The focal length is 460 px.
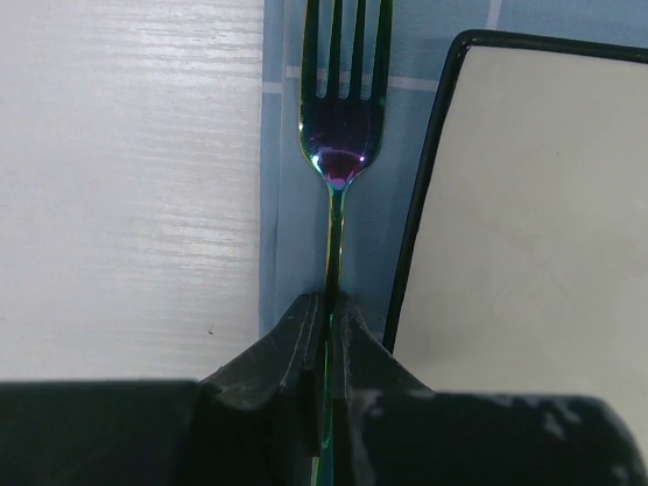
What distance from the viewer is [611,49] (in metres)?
0.109

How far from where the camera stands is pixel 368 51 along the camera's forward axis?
122 millimetres

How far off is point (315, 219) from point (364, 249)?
18 mm

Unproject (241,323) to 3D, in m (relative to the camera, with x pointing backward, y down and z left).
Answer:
(-0.153, 0.027, 0.027)

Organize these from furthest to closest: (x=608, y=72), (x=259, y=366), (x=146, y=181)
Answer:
(x=146, y=181) → (x=608, y=72) → (x=259, y=366)

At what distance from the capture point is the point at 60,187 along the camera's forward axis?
0.450 feet

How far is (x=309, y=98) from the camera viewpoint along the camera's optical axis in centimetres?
12.2

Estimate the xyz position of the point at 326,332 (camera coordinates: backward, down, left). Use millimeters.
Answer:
(-119, 23, -1)

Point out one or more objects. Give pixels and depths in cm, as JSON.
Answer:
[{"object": "fork", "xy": [337, 142], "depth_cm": 12.3}, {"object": "plate", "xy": [572, 259], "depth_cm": 13.8}]

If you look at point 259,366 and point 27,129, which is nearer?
point 259,366

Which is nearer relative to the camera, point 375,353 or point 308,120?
point 375,353

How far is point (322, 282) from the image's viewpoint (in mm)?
147

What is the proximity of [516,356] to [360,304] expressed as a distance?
0.186ft

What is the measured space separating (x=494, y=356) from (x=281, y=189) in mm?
91

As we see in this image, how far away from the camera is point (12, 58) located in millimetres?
125

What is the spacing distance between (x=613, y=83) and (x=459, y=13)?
45mm

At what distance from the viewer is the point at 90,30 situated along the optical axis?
4.80 inches

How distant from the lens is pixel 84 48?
0.124m
